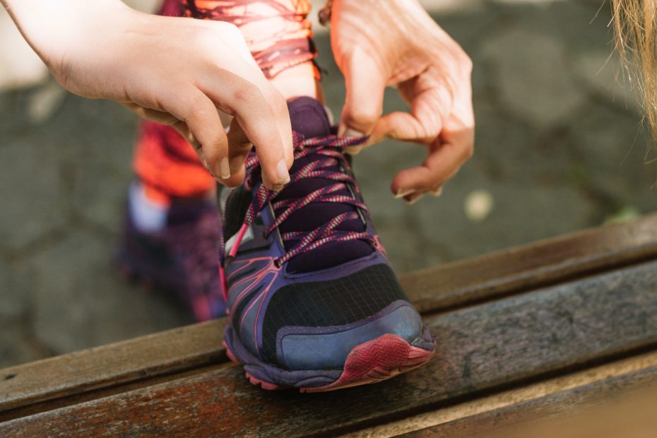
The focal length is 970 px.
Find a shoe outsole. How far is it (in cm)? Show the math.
Pixel: (365, 364)
Edge pixels: (253, 383), (435, 351)
Size in pixels = √((435 − 253)² + (383 − 351)²) = 185 px
Real size ≈ 9.1 cm
Distance = focal length × real size ÷ size in pixels = 970 × 9.1 ÷ 185 = 47.7 cm
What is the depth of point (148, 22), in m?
0.50
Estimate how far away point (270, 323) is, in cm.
51.1
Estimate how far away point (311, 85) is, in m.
0.59
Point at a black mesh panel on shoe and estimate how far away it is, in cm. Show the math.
Pixel: (330, 303)
Edge pixels: (263, 324), (396, 280)
Size in pixels = √((396 − 263)² + (324 − 280)²) = 140 px
Real size ≈ 7.3 cm
Distance = focal length × real size ÷ size in pixels = 970 × 7.3 ÷ 140 = 50.6 cm
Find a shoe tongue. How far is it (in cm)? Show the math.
Pixel: (318, 212)
Edge pixels: (302, 97), (328, 266)
Size in pixels = √((328 − 302)² + (266 − 97)²) = 171 px
Real size ≈ 9.5 cm
Distance = focal length × real size ÷ size in pixels = 970 × 9.5 ÷ 171 = 53.9 cm
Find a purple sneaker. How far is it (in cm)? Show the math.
Pixel: (313, 273)
Edge pixels: (289, 102), (338, 388)
Size in pixels = √((338 − 289)² + (388 − 102)²) = 290 px
Real size ≈ 15.6 cm
Distance = focal length × real size ÷ size in pixels = 970 × 15.6 ÷ 290 = 52.2 cm
